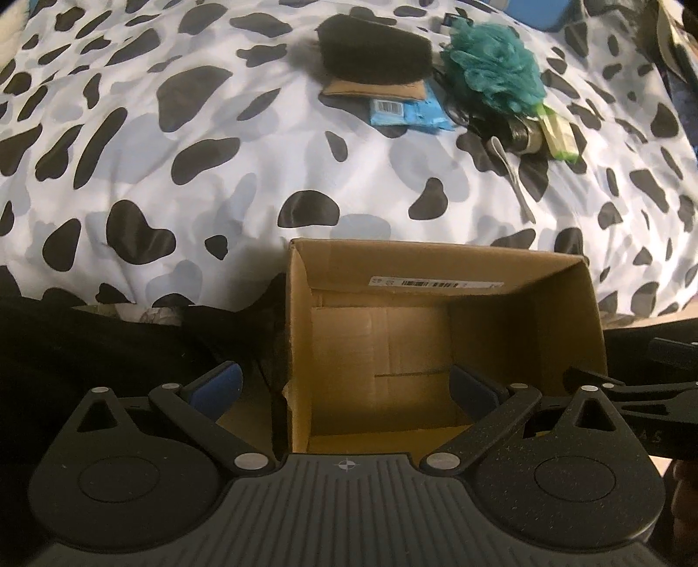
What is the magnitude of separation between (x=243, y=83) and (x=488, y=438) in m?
0.34

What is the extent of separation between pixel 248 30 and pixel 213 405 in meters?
0.43

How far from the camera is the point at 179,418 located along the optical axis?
74 millimetres

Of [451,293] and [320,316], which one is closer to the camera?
[451,293]

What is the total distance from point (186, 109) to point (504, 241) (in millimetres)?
336

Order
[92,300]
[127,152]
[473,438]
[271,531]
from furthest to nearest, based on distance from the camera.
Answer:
[92,300] → [127,152] → [473,438] → [271,531]

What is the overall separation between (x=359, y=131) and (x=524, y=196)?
0.18 metres

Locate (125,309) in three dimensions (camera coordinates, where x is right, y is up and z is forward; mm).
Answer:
(-243, -19, 296)

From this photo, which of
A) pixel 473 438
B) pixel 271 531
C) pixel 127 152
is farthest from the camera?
pixel 127 152

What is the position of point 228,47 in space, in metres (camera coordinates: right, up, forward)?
(-0.140, 0.288, 0.283)

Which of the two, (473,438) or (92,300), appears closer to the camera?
(473,438)

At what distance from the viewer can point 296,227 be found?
251mm

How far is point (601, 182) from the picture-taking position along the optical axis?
0.31 m

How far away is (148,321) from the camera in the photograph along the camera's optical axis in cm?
31.0

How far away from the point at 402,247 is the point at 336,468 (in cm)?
17.9

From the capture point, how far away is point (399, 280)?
27.1 centimetres

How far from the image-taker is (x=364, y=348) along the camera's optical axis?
35.8cm

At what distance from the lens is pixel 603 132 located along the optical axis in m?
0.33

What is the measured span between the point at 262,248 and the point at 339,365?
0.16 metres

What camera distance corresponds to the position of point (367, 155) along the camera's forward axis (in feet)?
0.85

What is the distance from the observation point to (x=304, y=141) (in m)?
0.25

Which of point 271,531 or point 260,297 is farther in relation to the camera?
point 260,297

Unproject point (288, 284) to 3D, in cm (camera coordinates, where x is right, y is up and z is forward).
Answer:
(-3.7, 0.4, 20.4)
